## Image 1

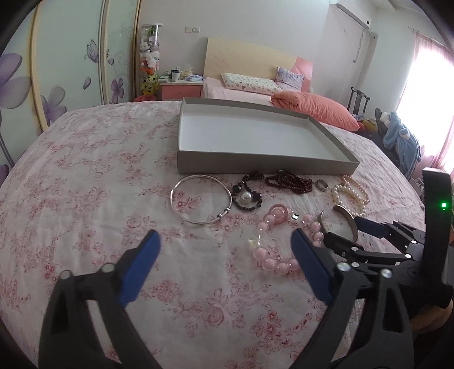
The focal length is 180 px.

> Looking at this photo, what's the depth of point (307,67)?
184.6 cm
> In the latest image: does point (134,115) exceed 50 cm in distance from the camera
no
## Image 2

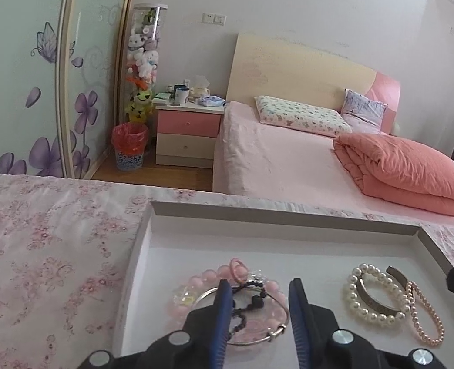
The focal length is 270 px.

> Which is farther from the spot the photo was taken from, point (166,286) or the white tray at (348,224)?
the white tray at (348,224)
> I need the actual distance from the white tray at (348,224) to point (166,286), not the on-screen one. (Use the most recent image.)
19.7 cm
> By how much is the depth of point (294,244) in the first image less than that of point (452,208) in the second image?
94.1 cm
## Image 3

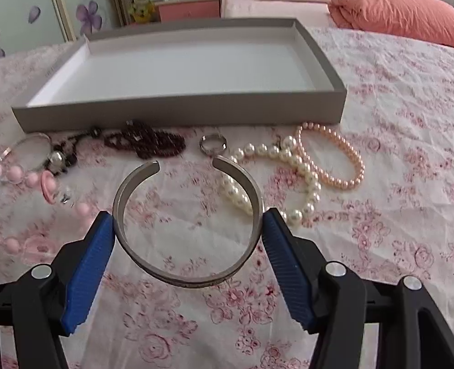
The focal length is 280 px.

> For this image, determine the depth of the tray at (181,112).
22.6 cm
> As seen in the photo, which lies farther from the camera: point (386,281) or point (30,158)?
point (30,158)
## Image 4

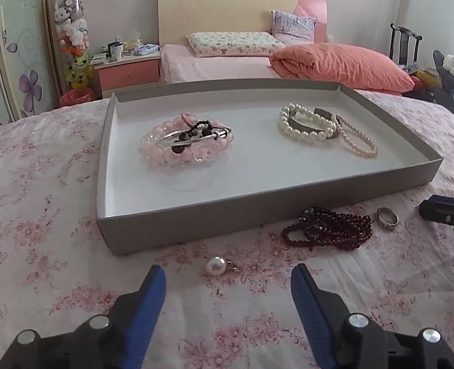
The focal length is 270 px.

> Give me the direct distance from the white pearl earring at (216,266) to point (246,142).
14.7 cm
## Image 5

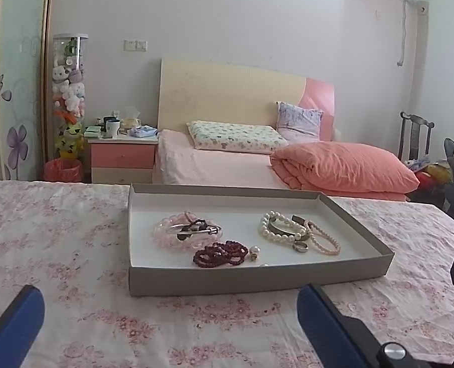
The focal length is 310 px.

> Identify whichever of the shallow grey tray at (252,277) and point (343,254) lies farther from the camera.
point (343,254)
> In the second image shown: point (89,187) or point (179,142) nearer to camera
point (89,187)
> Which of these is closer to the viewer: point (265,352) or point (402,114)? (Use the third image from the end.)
point (265,352)
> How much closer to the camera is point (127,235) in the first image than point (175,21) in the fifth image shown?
193.5 cm
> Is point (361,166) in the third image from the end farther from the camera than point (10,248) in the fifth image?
no
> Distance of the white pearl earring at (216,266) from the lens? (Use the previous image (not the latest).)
14.8 cm
